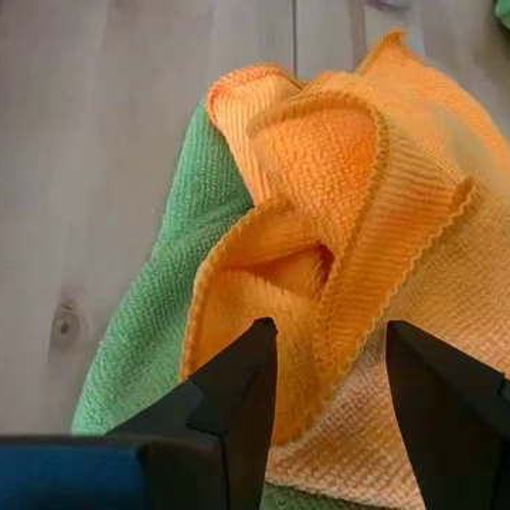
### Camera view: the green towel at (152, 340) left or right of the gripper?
To center on the green towel at (152, 340), the arm must translate left.

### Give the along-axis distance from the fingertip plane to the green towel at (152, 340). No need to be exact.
Along the gripper's pointing direction, the green towel at (152, 340) lies ahead of the fingertips by 3 cm.

